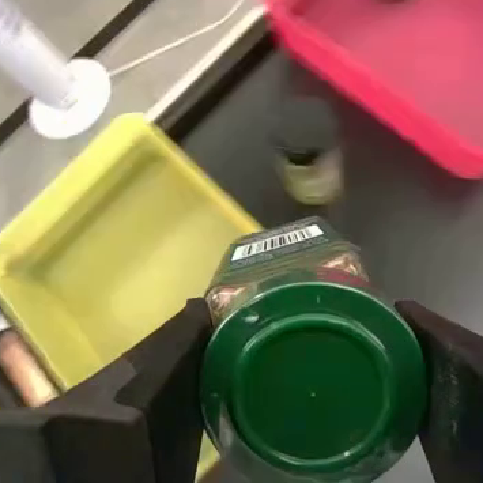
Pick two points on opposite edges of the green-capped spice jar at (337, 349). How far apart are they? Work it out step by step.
Physical span ≈ 3.9 cm
Edge pixels: (206, 349), (422, 349)
Span in the image = 422 - 206 = 216 px
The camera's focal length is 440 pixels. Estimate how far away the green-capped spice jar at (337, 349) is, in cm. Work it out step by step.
Depth = focal length · physical span / span in the image = 440 · 3.9 / 216 = 7.9 cm
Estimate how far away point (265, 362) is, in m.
0.08
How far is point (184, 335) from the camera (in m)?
0.08
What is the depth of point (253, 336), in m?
0.08
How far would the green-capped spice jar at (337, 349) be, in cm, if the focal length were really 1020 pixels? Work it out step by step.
Depth = focal length · physical span / span in the image = 1020 · 3.9 / 216 = 18.4 cm
